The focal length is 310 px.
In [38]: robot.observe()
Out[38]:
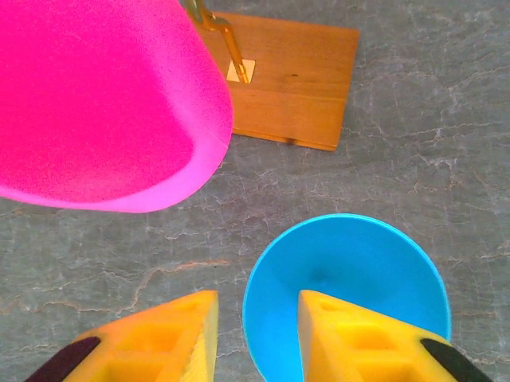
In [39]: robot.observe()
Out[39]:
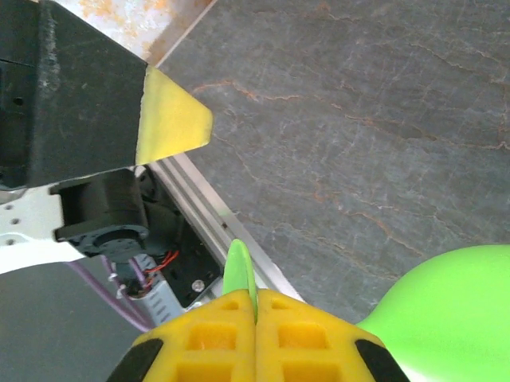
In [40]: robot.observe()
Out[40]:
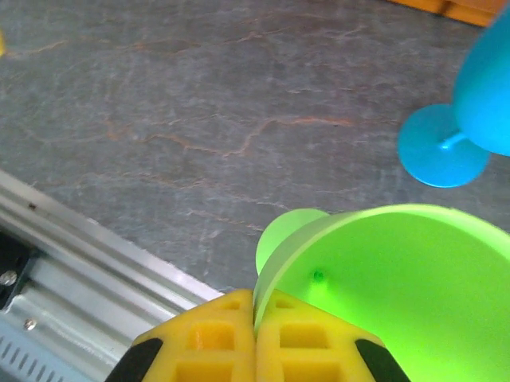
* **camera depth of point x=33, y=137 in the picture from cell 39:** 10 centimeters
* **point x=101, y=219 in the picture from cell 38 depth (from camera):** 32 centimeters
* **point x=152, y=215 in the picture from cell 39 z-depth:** 35 centimeters
